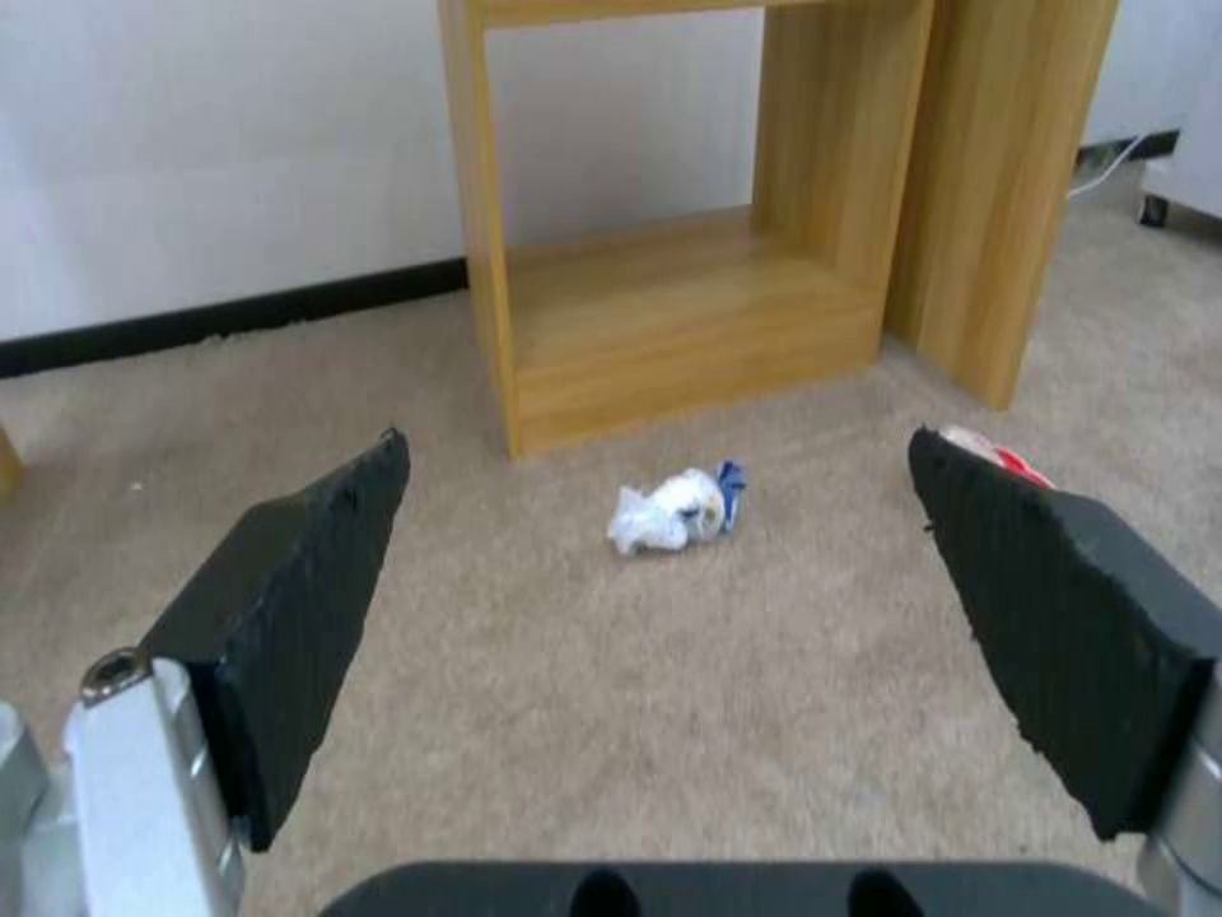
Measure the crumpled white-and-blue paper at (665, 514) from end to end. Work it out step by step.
Physical size ~ 16.6 cm
Endpoints: (607, 530), (740, 494)
Apparent size = sqrt((740 - 607)**2 + (530 - 494)**2) = 138 px
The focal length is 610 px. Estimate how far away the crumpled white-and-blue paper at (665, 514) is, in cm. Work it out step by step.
Distance = focal length * physical size / apparent size = 610 * 16.6 / 138 = 73.4 cm
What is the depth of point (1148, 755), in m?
0.072
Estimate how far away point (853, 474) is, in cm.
77.0
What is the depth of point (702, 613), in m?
0.625
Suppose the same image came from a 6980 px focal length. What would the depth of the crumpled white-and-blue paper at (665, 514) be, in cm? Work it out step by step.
Distance = focal length * physical size / apparent size = 6980 * 16.6 / 138 = 839.6 cm
